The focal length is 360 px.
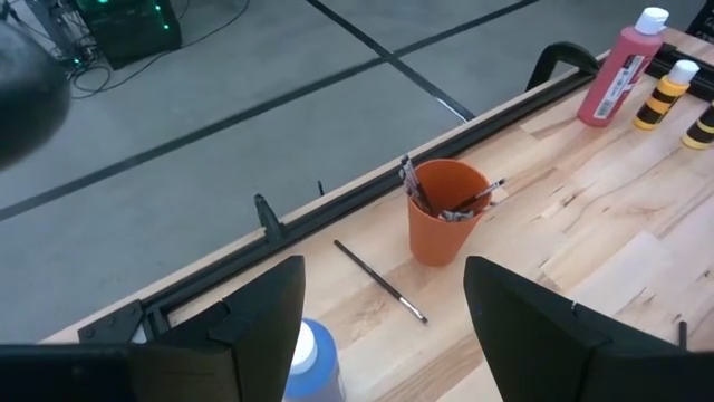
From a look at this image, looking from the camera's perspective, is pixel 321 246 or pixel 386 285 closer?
pixel 386 285

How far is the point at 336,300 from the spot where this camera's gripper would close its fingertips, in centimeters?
30.1

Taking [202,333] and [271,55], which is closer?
[202,333]

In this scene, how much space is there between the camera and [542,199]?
476mm

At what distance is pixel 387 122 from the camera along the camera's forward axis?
191.5cm

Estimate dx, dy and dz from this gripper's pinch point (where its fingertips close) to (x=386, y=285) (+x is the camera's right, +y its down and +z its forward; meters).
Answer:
(0.020, 0.070, 0.292)

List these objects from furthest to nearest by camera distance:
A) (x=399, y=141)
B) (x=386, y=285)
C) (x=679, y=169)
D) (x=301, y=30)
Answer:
1. (x=301, y=30)
2. (x=399, y=141)
3. (x=679, y=169)
4. (x=386, y=285)

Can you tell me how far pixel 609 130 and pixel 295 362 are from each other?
0.589m

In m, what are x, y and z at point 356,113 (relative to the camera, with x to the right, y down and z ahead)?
(-0.015, -0.496, 1.968)

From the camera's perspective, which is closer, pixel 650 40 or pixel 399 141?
pixel 650 40

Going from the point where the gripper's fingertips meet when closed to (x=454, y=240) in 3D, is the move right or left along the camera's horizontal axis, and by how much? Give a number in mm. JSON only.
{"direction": "right", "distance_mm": 85}

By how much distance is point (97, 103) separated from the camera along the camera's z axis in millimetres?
2080

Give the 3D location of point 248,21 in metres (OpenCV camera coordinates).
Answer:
(-0.815, -1.342, 2.637)

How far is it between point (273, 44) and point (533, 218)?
7.913ft

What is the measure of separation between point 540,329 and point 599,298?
0.397 metres

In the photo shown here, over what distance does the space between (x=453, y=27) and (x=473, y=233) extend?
250.7cm

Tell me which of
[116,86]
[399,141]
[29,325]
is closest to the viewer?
[29,325]

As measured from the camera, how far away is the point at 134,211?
5.190ft

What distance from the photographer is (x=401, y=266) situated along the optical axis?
16.56 inches

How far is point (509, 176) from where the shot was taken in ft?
1.645

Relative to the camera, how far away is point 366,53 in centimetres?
235.0

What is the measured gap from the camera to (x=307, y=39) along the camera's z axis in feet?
8.096

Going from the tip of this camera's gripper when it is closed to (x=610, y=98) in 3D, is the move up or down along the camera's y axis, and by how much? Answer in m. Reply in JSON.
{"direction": "up", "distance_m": 0.173}

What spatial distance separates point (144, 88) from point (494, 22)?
93.66 inches

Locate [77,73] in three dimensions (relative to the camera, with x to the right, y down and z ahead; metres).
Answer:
(-1.792, -0.836, 2.273)

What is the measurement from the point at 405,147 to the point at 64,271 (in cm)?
153.8

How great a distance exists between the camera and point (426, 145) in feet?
1.728
